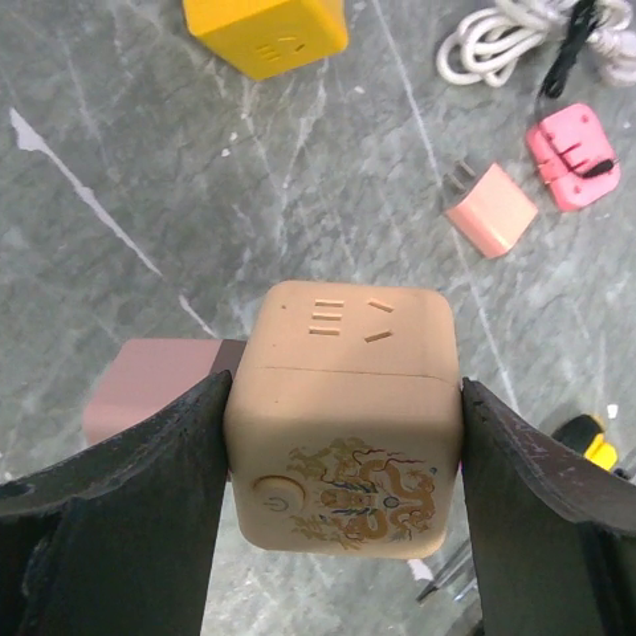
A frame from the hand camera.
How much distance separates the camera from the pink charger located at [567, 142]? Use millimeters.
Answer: 387 millimeters.
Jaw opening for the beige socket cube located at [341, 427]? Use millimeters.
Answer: 53 millimeters.
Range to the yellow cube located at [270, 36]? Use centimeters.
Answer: 26.9 centimeters.
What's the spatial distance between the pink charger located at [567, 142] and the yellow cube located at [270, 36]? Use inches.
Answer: 8.5 inches.
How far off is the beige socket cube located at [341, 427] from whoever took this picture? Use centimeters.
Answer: 12.5 centimeters.
